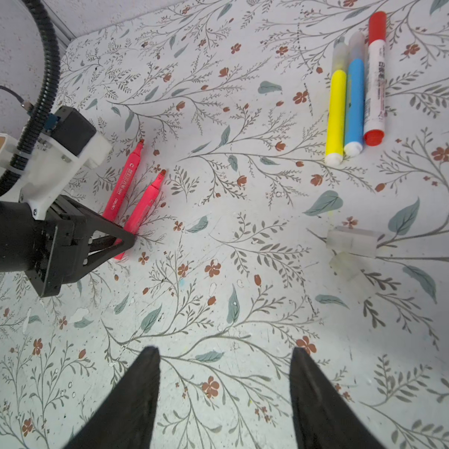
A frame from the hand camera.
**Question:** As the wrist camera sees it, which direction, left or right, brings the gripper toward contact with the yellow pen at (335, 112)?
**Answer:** right

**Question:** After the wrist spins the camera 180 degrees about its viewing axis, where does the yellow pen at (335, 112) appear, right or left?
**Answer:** left

